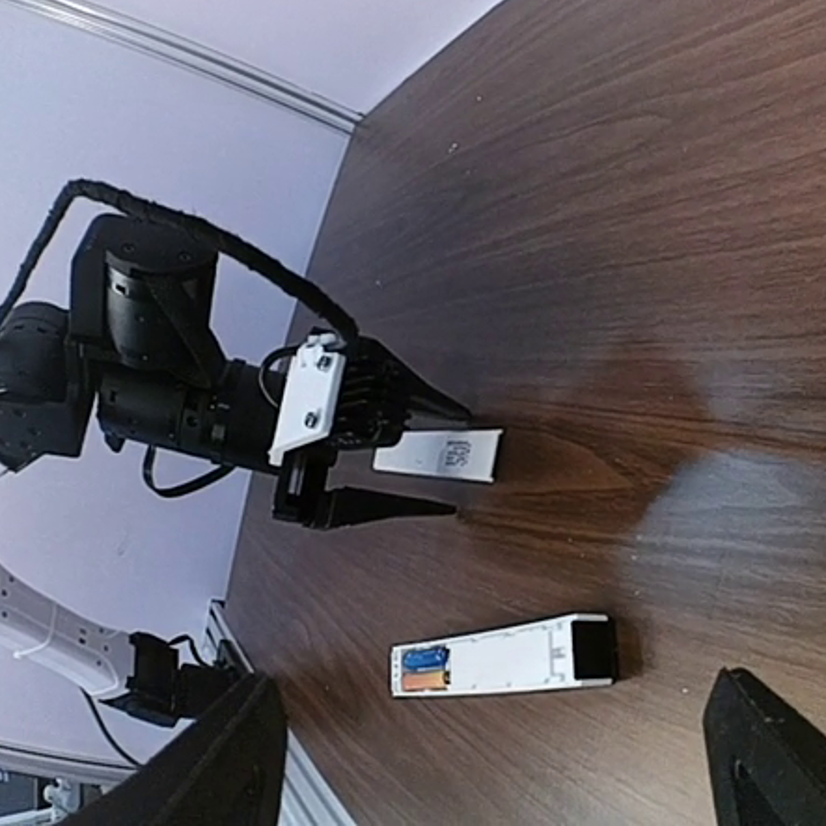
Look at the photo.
gap fingertips the blue battery:
24 cm
